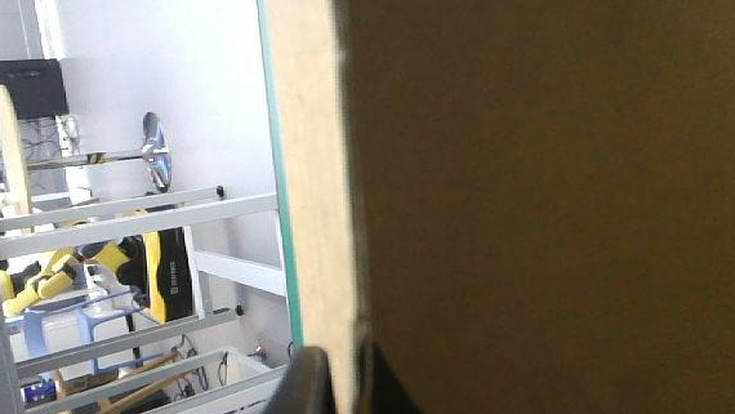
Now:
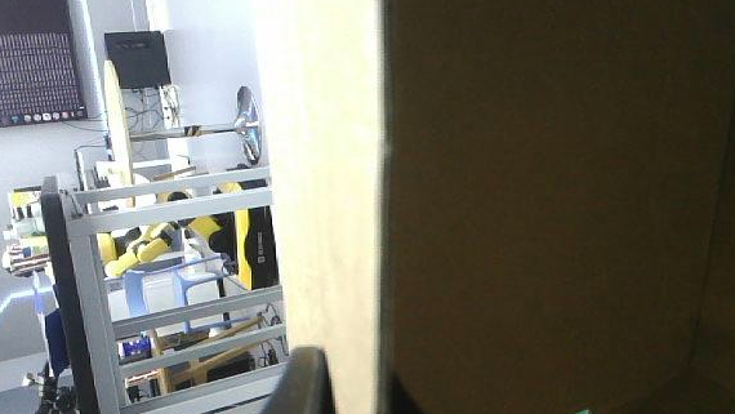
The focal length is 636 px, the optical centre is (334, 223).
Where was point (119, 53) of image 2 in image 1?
[11, 82]
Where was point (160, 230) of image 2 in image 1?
[63, 263]
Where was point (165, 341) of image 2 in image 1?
[70, 385]
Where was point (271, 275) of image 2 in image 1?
[185, 306]
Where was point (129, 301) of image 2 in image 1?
[29, 343]
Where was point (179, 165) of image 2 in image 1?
[80, 198]
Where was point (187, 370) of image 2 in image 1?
[96, 413]
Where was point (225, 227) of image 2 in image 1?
[134, 258]
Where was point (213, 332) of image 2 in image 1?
[123, 372]
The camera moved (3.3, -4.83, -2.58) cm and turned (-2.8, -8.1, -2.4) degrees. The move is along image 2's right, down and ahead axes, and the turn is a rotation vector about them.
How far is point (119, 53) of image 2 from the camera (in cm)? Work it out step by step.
Match in image 1: (11, 82)
Lens distortion: small
Corrected for the turn = (11, 82) rotated by (2.8, 8.1, 2.4) degrees = (120, 47)
Disparity in y = 47 - 53 = -6 px, too small to triangulate
Estimated depth ~ 553.8 cm
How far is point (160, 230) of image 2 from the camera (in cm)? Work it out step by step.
Match in image 1: (63, 263)
Lens distortion: small
Corrected for the turn = (63, 263) rotated by (2.8, 8.1, 2.4) degrees = (163, 222)
Disparity in y = 222 - 230 = -8 px, too small to triangulate
Estimated depth ~ 369.6 cm
